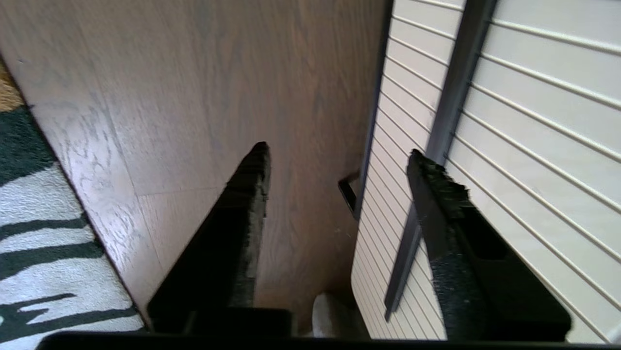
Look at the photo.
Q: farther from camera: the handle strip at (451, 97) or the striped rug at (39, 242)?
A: The striped rug
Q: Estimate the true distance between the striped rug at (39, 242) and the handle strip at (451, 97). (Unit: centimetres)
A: 64 centimetres
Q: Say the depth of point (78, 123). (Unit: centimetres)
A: 43 centimetres
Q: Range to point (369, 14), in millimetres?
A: 451 millimetres
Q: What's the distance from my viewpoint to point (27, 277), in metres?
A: 0.53 metres
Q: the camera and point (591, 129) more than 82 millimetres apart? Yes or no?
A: Yes
